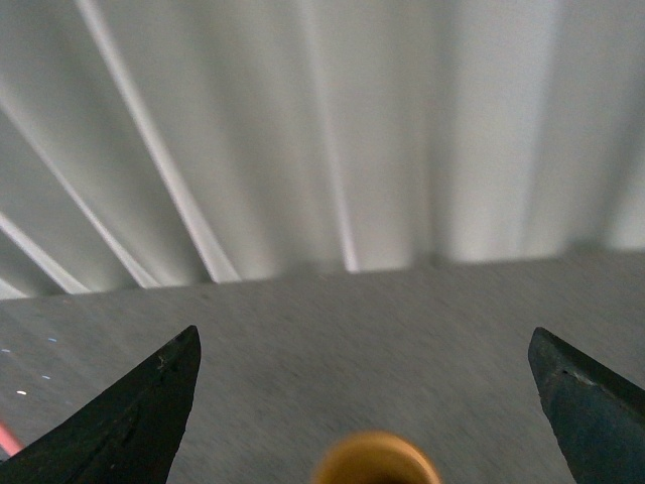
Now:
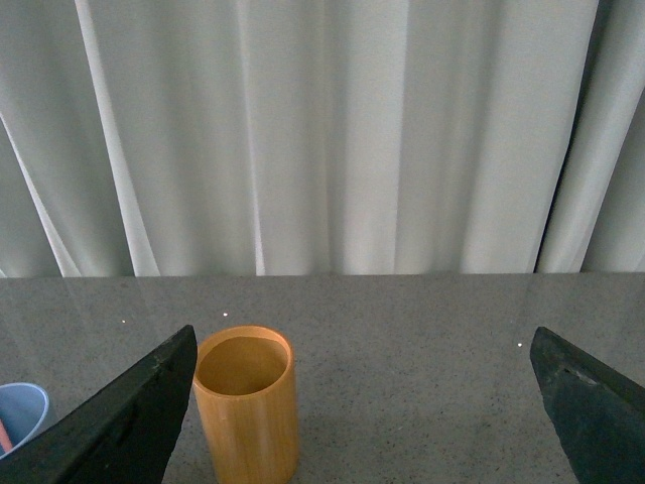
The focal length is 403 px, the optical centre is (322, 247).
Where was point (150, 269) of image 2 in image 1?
[229, 275]
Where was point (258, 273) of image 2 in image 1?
[350, 270]
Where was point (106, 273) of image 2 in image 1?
[185, 282]
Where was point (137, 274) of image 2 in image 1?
[216, 281]
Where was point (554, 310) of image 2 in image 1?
out of view
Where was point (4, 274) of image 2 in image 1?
[87, 289]
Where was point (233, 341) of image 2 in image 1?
[353, 456]
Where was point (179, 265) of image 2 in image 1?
[260, 268]
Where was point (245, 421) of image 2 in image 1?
out of view
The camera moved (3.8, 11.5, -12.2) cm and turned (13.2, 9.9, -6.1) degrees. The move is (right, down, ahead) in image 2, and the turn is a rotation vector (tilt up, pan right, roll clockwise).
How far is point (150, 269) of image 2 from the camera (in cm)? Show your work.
Same point in image 1: (229, 275)
Lens distortion: small
Without the rotation = (229, 275) rotated by (-13.2, -9.9, 6.1) degrees = (138, 361)
Parallax in y = 361 - 269 = 92 px
Pixels from centre = 361 - 247 = 114 px
Depth = (focal length * move down - pixels from centre * move ahead) / parallax = (403 * 11.5 - 114 * (-12.2)) / 92 = (4634.5 - (-1390.8)) / 92 = 6025.3 / 92 = 65.5 cm
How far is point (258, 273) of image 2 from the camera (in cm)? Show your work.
Same point in image 1: (350, 270)
Lens distortion: small
Without the rotation = (350, 270) rotated by (-13.2, -9.9, 6.1) degrees = (272, 366)
Parallax in y = 366 - 273 = 93 px
Pixels from centre = 366 - 247 = 119 px
Depth = (focal length * move down - pixels from centre * move ahead) / parallax = (403 * 11.5 - 119 * (-12.2)) / 93 = (4634.5 - (-1451.8)) / 93 = 6086.3 / 93 = 65.4 cm
